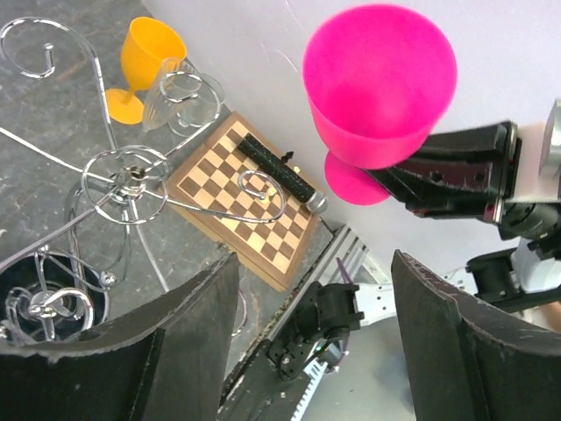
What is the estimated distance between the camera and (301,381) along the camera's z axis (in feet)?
2.168

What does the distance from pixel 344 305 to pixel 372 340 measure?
261 millimetres

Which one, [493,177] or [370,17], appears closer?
[370,17]

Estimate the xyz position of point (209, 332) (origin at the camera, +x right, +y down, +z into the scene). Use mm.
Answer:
(-20, 34, 109)

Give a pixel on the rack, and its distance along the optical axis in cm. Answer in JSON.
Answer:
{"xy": [127, 171], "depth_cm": 26.4}

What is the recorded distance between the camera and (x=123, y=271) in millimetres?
575

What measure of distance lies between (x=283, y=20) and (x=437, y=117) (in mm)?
662

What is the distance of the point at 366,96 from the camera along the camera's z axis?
239 millimetres

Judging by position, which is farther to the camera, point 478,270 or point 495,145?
point 478,270

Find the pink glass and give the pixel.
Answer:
(379, 83)

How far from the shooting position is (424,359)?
3.93 inches

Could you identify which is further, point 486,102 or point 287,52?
point 287,52

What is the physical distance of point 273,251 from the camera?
2.391ft

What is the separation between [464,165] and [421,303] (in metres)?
0.208

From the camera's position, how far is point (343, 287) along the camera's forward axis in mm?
620

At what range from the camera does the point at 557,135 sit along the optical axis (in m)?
0.218

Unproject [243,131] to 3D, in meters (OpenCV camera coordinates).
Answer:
(-0.077, -0.170, 0.827)

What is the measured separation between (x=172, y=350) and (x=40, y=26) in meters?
0.781

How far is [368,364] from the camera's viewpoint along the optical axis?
77.4cm
